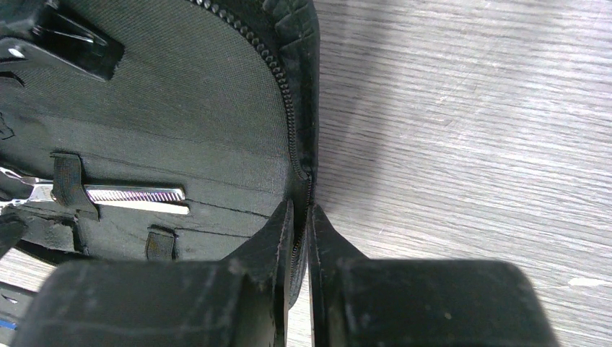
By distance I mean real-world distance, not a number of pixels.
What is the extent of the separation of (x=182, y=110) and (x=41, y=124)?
82mm

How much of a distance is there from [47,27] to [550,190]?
0.201 meters

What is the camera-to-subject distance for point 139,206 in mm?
164

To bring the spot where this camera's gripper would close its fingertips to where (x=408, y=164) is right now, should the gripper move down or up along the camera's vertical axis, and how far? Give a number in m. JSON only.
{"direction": "up", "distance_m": 0.021}

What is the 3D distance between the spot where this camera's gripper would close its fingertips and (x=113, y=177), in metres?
0.100

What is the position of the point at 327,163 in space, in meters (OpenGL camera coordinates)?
(0.008, 0.005, -0.137)

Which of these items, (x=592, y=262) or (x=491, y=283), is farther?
(x=592, y=262)

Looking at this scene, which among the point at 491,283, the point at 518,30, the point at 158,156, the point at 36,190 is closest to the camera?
the point at 491,283

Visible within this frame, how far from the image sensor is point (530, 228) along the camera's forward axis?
131 mm

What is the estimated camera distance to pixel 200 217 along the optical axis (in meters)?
0.162

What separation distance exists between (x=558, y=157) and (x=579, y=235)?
40 mm

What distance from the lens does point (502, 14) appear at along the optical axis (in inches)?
3.79

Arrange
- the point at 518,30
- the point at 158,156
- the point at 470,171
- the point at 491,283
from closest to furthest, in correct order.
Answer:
the point at 491,283 < the point at 518,30 < the point at 470,171 < the point at 158,156

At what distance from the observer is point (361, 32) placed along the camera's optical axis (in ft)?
0.352

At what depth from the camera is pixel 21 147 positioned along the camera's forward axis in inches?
6.43

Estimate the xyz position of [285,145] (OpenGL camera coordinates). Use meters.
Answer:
(-0.009, 0.012, -0.130)

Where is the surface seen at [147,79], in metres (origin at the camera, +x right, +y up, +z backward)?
(-0.066, 0.040, -0.128)

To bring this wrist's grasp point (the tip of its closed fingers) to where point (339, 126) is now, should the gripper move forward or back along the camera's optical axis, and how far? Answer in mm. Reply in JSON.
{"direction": "back", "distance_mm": 23}

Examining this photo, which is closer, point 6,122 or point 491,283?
point 491,283

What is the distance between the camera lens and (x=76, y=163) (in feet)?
0.524

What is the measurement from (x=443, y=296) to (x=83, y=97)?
16.5 centimetres

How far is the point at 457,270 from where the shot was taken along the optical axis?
33 mm

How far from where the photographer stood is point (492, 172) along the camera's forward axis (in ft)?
0.402

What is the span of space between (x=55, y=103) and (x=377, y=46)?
0.481ft

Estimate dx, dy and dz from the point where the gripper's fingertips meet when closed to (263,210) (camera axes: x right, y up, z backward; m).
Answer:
(-0.019, -0.001, -0.002)

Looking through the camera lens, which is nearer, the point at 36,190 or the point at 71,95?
the point at 71,95

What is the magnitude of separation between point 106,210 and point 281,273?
153 millimetres
